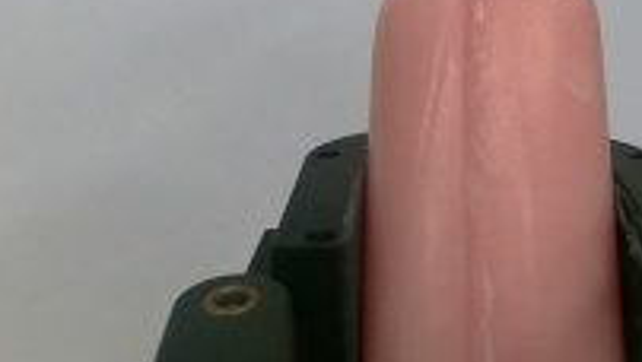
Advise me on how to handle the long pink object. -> Hold it by its sides with a gentle, even grip so it isn't squashed or dropped.
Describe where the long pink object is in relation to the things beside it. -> Between the dark gripper parts
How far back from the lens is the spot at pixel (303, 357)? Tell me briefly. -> I'd say 8.4 centimeters.
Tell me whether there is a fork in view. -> No, there is no fork in view.
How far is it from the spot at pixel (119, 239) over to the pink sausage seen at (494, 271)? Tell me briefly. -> Estimated: 14.0 centimeters.
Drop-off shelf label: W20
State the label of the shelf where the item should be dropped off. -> The item should go to the shelf labelled W20.
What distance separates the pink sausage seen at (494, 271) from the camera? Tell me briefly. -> I'd say 7.9 centimeters.
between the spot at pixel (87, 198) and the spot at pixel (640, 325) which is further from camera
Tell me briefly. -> The spot at pixel (87, 198) is more distant.
